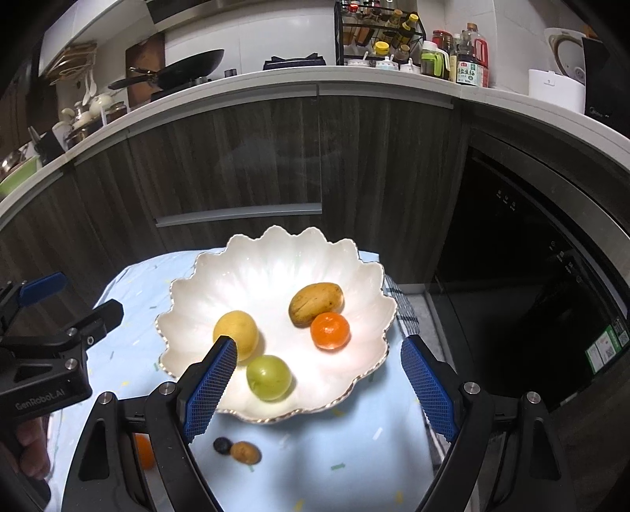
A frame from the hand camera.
### What depth would a depth sensor at the camera report for the smooth orange mandarin @ <329, 327>, in centimetres?
26.9 centimetres.

### What depth would a depth sensor at the camera report for the white scalloped bowl, in centimetres?
37.1 centimetres.

### What depth would a depth sensor at the camera report for the blueberry, in centimetres?
19.1 centimetres.

